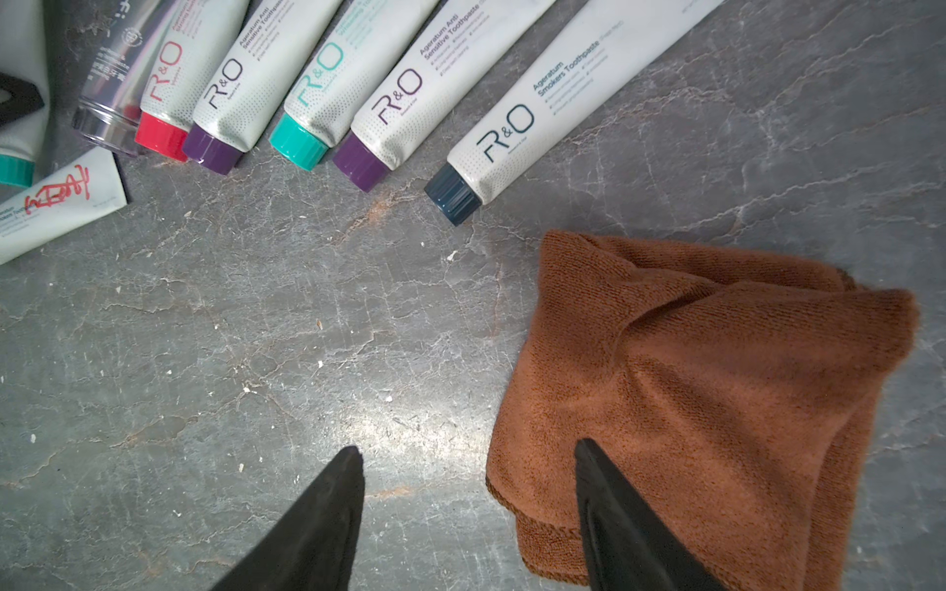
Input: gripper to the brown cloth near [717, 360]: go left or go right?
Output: The brown cloth near [717, 360]? right.
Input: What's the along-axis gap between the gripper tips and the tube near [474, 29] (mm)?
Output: Something like 154 mm.
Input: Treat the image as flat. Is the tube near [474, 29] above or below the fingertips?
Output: In the image, the tube near [474, 29] is above the fingertips.
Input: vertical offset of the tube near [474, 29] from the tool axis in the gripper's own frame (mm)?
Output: It's 125 mm up in the gripper's frame.
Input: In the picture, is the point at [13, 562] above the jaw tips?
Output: No.
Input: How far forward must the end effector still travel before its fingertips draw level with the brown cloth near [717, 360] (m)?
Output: The brown cloth near [717, 360] is 0.056 m ahead.
